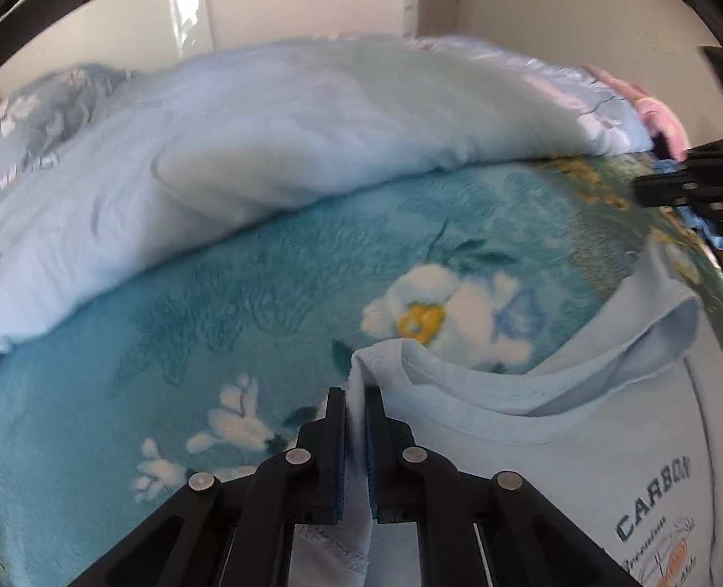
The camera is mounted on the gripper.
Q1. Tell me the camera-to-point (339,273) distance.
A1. 17.7 cm

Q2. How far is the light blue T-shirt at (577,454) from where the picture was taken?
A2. 10.2 cm

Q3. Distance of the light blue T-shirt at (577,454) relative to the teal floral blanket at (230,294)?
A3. 20.2 cm

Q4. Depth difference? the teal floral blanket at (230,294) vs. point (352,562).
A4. 8.4 cm

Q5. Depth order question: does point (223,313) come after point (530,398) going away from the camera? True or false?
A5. True

